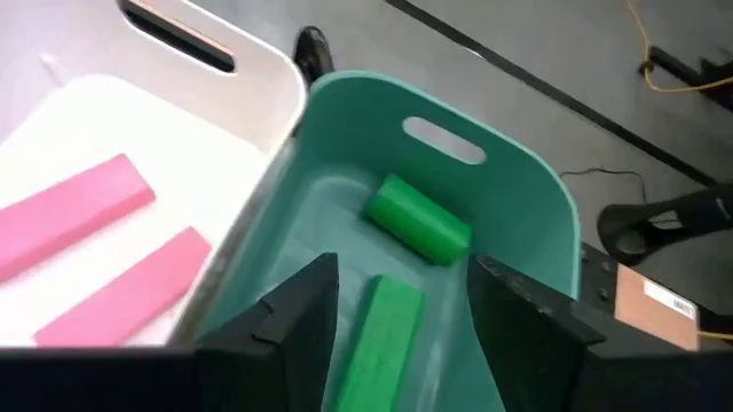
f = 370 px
In an upside-down mirrored copy of this picture, flipped only top to bottom, which half holds the part of the teal bin at (505, 195): right or left?
Answer:
right
A graduated filter darkens the photo progressively toward its top edge. Which of the green cylinder at (431, 230) or the green block at (380, 359) gets darkened more?
Answer:
the green cylinder
Moving the teal bin at (505, 195) away from the photo's centre by pushing: which side is the pusher on, left or right?
Answer:
left
